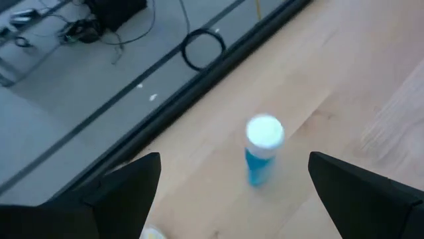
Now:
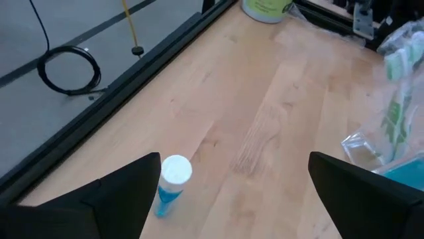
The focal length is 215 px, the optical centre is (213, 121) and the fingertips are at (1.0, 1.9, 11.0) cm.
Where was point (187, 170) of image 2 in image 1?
[274, 132]
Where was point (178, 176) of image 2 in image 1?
[265, 138]
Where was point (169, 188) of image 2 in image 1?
[258, 152]
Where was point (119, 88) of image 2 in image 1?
[230, 51]
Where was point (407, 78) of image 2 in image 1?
out of view
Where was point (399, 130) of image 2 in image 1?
out of view
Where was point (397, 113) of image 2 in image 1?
out of view
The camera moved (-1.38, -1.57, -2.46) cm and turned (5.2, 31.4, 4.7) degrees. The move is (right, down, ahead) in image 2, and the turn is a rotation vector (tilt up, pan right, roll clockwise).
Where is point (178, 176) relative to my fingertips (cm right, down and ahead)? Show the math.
Match in image 1: (265, 138)
Lens distortion: small
Corrected for the turn = (265, 138) rotated by (-5.2, -31.4, -4.7) degrees = (146, 159)
Parallax in x = 146 - 178 = -32 px
Pixels from centre = 146 - 213 = -67 px
Depth = (focal length * move right - pixels from centre * move ahead) / parallax = (215 * (-1.38) - (-67) * (-2.46)) / (-32) = (-296.7 - 164.82) / (-32) = -461.52 / (-32) = 14.4 cm
Right of the camera = (x - centre x) * depth / focal length = (178 - 213) * 14.4 / 215 = -2.3 cm
Down from the camera = (y - centre y) * depth / focal length = (176 - 121) * 14.4 / 215 = 3.7 cm
From the fingertips = (right, down, depth) - fingertips = (-2.3, 3.7, 14.4) - (1.0, 1.9, 11.0) = (-3.3, 1.8, 3.4) cm
Would the fingertips close on that exact spot? no
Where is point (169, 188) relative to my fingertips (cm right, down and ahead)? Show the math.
Match in image 1: (258, 152)
Lens distortion: small
Corrected for the turn = (258, 152) rotated by (-5.2, -31.4, -4.7) degrees = (140, 175)
Parallax in x = 140 - 169 = -29 px
Pixels from centre = 140 - 213 = -73 px
Depth = (focal length * move right - pixels from centre * move ahead) / parallax = (215 * (-1.38) - (-73) * (-2.46)) / (-29) = (-296.7 - 179.58) / (-29) = -476.28 / (-29) = 16.4 cm
Right of the camera = (x - centre x) * depth / focal length = (169 - 213) * 16.4 / 215 = -3.4 cm
Down from the camera = (y - centre y) * depth / focal length = (188 - 121) * 16.4 / 215 = 5.1 cm
From the fingertips = (right, down, depth) - fingertips = (-3.4, 5.1, 16.4) - (1.0, 1.9, 11.0) = (-4.4, 3.2, 5.4) cm
Would the fingertips close on that exact spot? no
